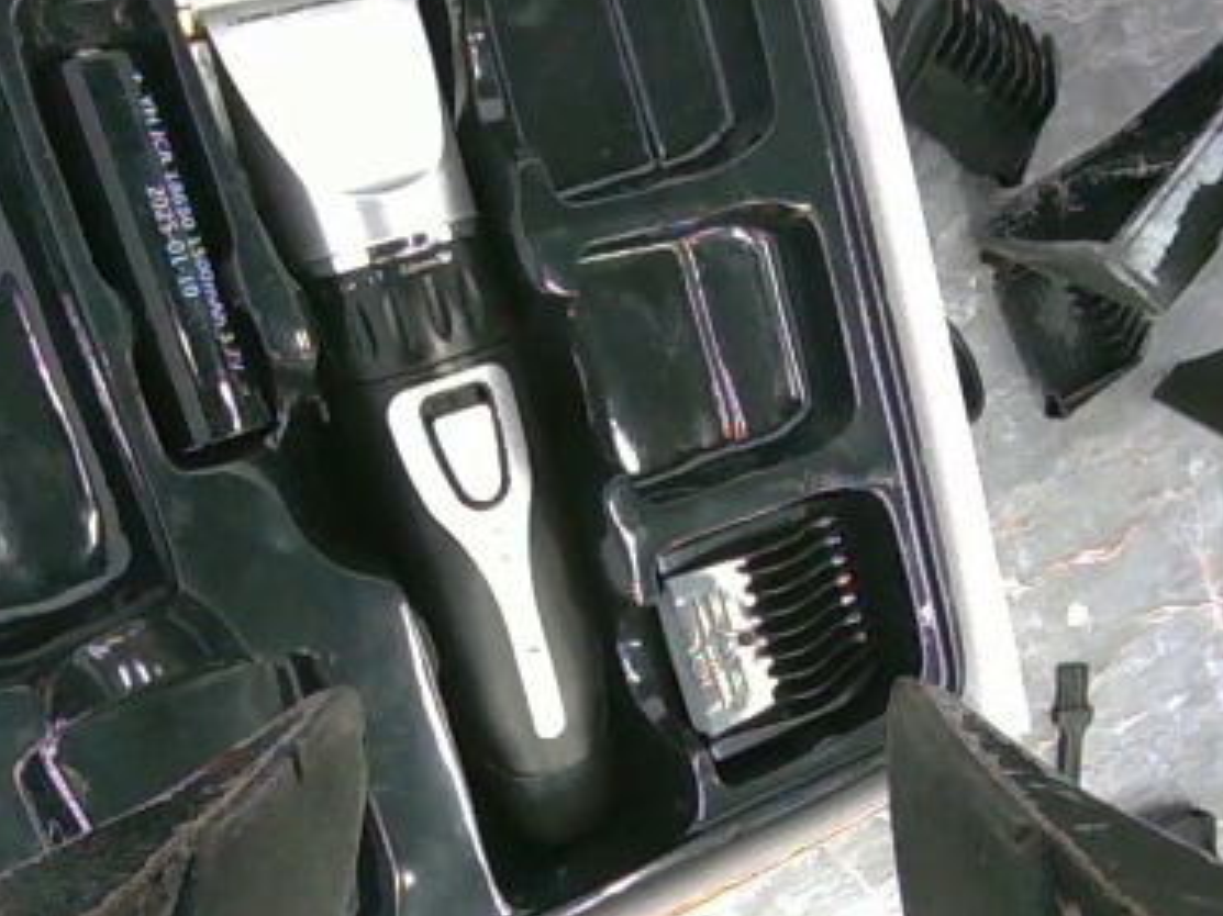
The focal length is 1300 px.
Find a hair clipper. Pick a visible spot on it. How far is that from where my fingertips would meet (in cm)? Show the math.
Where the fingertips would meet: pixel (623, 719), depth: about 14.9 cm
Hair clipper: pixel (301, 18), depth: about 22.9 cm
Ahead = object depth - fingertip depth = 22.9 - 14.9 = 8.0 cm
Right of the fingertips: about -5.8 cm
Down from the fingertips: about -11.5 cm
Distance = sqrt(ahead^2 + right^2 + down^2) = sqrt(8.0^2 + (-5.8)^2 + (-11.5)^2) = 15.2 cm
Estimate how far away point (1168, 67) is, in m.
0.362
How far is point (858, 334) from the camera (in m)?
0.265
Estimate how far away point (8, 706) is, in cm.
21.0
